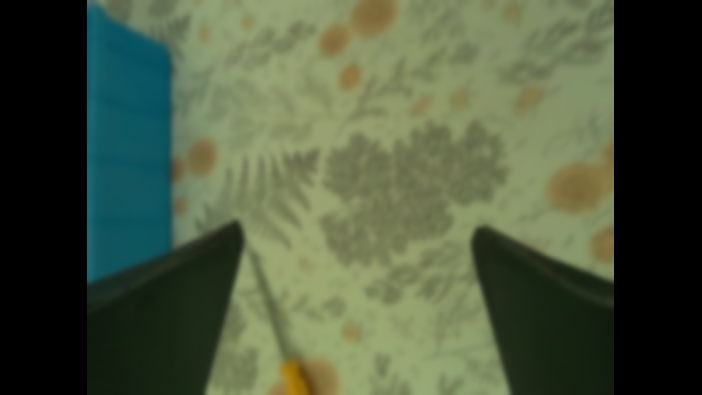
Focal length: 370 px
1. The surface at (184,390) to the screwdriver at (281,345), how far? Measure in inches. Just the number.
8.8
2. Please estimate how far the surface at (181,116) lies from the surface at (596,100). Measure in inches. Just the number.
14.7
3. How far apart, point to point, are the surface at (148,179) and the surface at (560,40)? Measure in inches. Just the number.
14.5
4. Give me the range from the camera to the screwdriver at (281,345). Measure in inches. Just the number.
12.5
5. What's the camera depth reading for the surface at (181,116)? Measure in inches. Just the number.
15.4
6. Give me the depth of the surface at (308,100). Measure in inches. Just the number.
12.6
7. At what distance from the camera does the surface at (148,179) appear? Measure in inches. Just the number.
14.3
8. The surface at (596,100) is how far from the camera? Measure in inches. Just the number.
8.8
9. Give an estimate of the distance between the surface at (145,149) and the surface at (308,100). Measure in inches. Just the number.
6.8
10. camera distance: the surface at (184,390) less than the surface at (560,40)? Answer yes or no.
yes
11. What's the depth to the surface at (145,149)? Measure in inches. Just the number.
14.3
